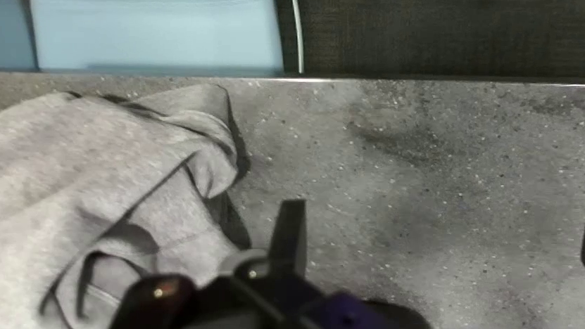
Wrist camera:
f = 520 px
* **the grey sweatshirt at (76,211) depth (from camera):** 45.2 centimeters
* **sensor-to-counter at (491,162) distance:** 52.3 centimeters
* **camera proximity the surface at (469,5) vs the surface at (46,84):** The surface at (46,84)
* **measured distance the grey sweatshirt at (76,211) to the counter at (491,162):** 39.5 centimeters
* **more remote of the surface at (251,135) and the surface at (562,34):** The surface at (562,34)
